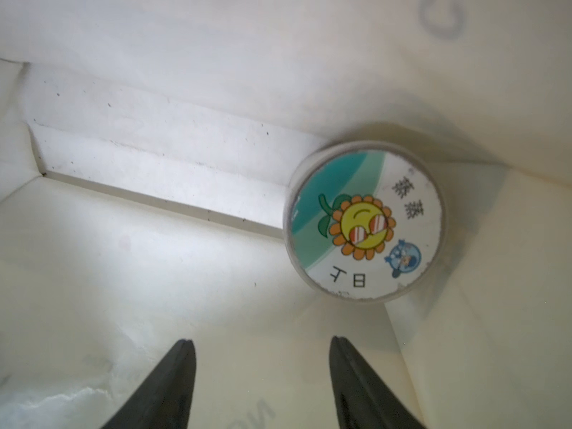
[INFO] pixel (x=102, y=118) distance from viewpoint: 197 millimetres
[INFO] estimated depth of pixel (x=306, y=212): 134 millimetres
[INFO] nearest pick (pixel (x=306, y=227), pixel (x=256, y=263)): pixel (x=306, y=227)
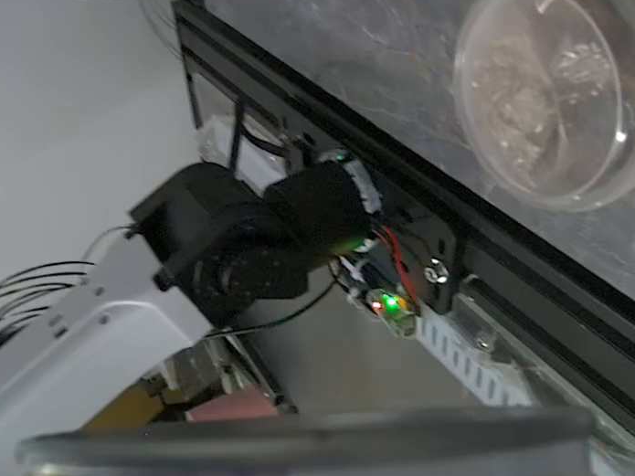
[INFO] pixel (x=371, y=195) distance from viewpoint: 409 millimetres
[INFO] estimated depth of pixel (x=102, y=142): 665 millimetres
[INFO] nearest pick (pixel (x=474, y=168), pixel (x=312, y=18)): pixel (x=474, y=168)
